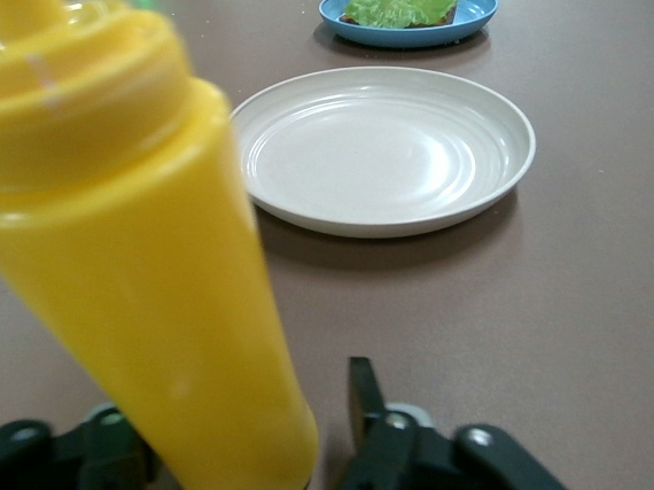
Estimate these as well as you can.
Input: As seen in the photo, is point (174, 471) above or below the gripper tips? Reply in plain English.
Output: Point (174, 471) appears below the gripper tips in the photo.
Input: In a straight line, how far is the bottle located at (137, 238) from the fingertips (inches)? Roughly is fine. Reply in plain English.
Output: It's 4 inches.
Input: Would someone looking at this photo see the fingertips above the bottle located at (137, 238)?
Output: No.
